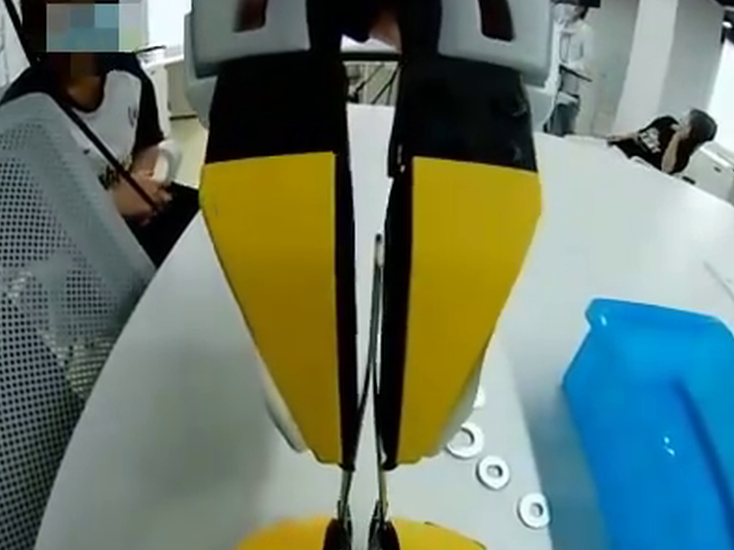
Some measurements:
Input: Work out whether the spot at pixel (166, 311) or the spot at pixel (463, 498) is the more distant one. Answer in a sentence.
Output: Comparing the spot at pixel (463, 498) and the spot at pixel (166, 311), the more distant object is the spot at pixel (166, 311).
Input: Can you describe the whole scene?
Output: A gripper with yellow and black fingers is over a white table, with a thin metal tool between its fingers. A blue plastic container and some metal rings that look like washers are on the table. A grey mesh chair is on the left, and people can be seen in the background.
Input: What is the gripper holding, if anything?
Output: A thin metal tool, like tweezers
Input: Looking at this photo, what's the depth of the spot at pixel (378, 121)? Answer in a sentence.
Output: The camera depth at the spot at pixel (378, 121) is 613 mm.
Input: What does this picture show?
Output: It shows a yellow and black gripper with a thin metal tool above a white table that has a blue container and several metal rings on it.
